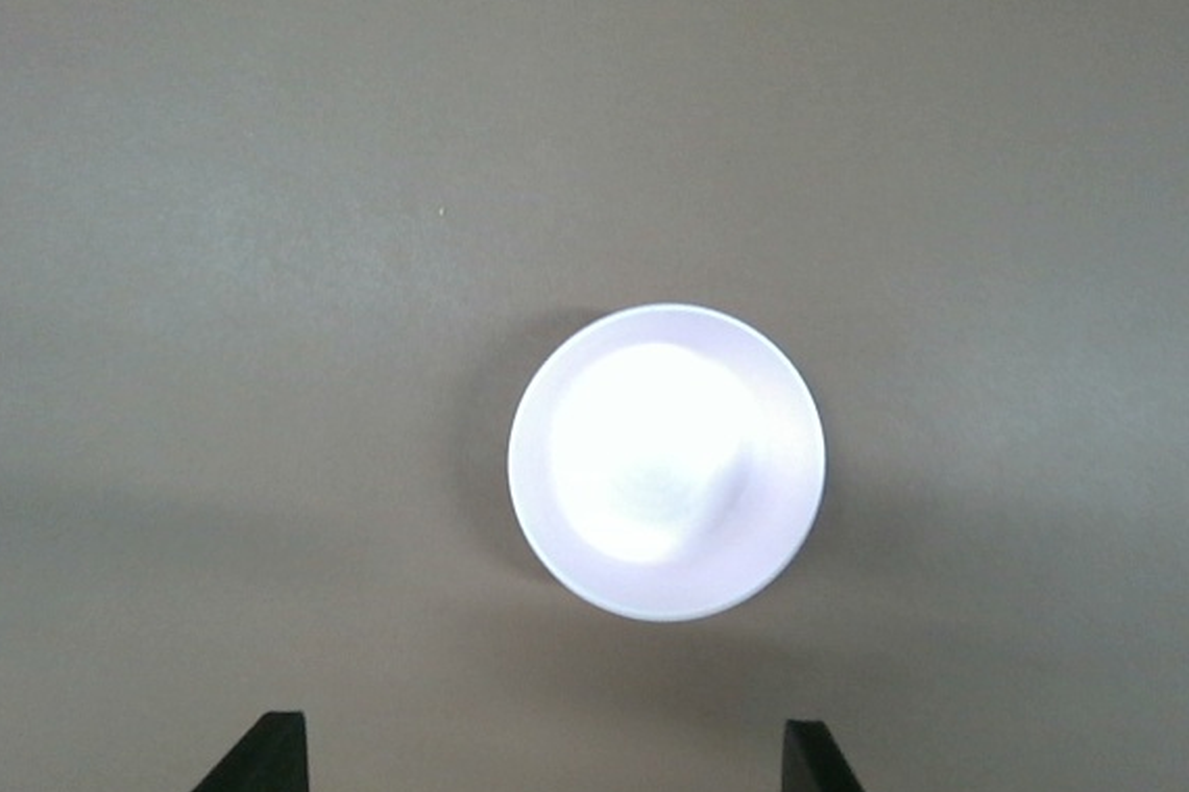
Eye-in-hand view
the white bowl at pixel column 666, row 453 est. width:
4.9 inches
camera-to-white bowl at pixel column 666, row 453 distance:
13.4 inches
